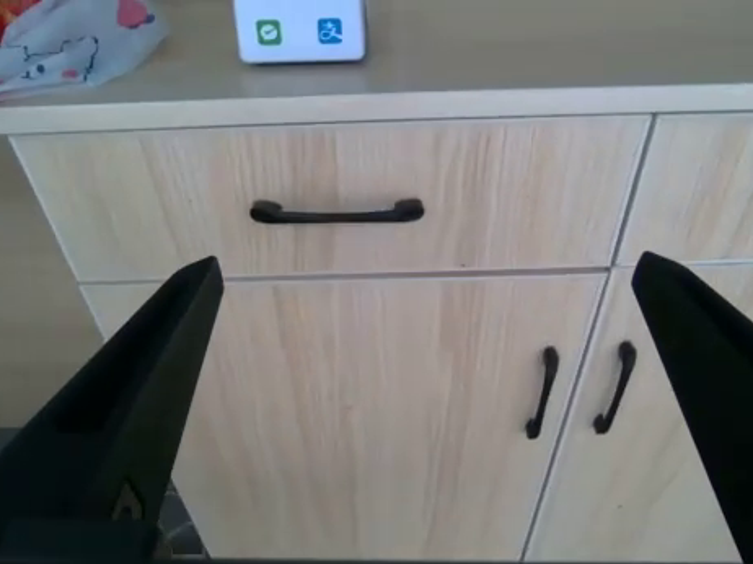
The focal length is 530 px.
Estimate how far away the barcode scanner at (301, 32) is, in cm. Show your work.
Physical size ≈ 9.4 cm
Opposite edges: (237, 32), (365, 32)
Size in the image = 365 - 237 = 128 px
Depth = focal length × physical size / size in the image = 530 × 9.4 / 128 = 38.9 cm
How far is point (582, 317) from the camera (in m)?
0.503
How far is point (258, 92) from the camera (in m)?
0.362
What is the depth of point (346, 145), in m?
0.376
